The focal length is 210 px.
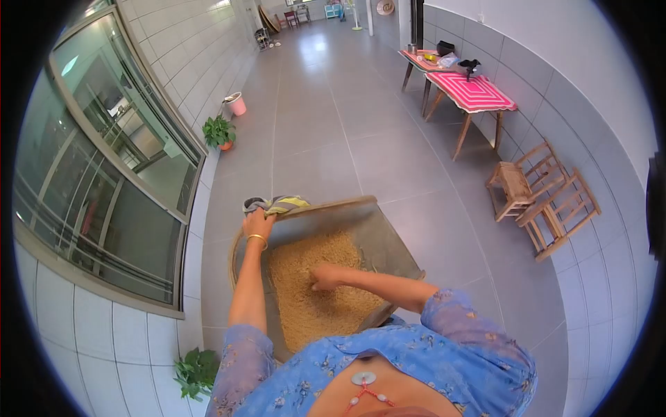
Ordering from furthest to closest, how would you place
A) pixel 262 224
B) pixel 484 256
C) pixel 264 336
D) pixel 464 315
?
pixel 484 256 → pixel 262 224 → pixel 264 336 → pixel 464 315

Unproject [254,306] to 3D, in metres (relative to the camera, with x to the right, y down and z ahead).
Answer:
(-0.162, 0.193, 0.360)

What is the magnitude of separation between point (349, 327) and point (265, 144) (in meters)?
2.263

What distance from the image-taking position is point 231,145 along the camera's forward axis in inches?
93.11

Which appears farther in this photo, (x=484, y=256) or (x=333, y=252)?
(x=484, y=256)

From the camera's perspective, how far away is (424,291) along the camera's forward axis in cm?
36.6

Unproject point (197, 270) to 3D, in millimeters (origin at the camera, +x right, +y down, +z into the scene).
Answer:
(-1258, 563, 1552)

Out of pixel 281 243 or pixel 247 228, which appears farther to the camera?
pixel 281 243

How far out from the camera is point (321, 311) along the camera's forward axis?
60.4cm

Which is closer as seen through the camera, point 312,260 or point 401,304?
point 401,304

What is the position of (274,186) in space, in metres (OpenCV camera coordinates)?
(-0.610, -0.198, 1.971)

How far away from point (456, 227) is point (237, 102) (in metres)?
3.289

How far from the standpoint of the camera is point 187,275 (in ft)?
4.647

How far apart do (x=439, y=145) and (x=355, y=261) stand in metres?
1.750

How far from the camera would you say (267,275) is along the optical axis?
25.44 inches

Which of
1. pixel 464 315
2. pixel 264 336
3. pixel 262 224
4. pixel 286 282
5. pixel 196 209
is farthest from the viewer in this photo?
pixel 196 209

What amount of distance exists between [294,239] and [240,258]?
0.213 meters

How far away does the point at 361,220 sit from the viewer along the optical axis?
0.707m

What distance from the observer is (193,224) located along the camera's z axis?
5.454 ft

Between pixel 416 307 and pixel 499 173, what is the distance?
1674 mm

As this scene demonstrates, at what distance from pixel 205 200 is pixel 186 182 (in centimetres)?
32.0

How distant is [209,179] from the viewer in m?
2.083

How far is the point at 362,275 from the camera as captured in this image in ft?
1.465
